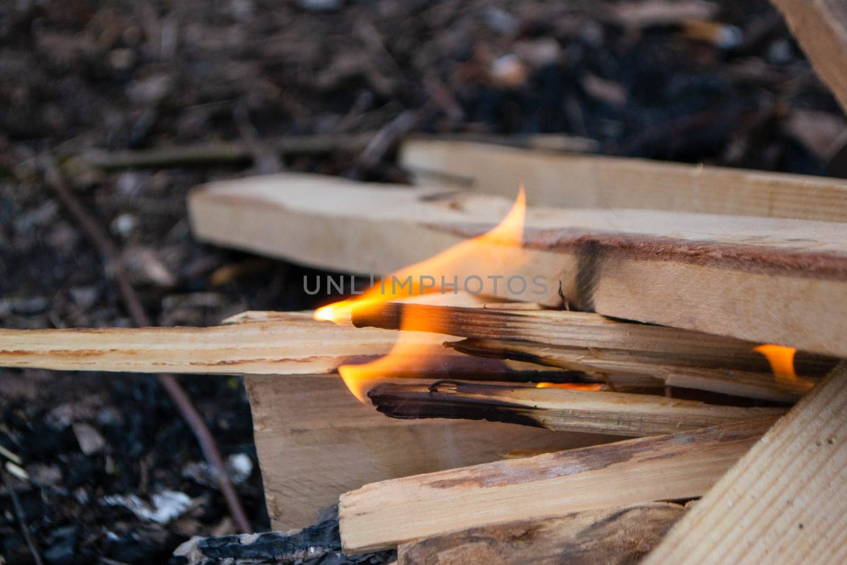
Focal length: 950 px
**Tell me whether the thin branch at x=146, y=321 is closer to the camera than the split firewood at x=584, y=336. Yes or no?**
No

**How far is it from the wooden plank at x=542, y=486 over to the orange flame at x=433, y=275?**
Just about 12.9 centimeters.

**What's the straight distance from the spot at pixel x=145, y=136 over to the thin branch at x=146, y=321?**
Around 22.3 centimeters, point to point.

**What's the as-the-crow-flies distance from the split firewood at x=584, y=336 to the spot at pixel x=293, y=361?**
They're about 10.9 centimeters apart.

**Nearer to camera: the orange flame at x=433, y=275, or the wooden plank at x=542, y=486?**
The wooden plank.

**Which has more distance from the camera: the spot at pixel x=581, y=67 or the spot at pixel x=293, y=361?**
The spot at pixel x=581, y=67 lies farther out.

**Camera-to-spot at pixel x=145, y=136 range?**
About 71.2 centimeters from the camera.

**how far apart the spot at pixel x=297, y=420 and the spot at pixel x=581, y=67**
They're about 47.7 centimeters apart.

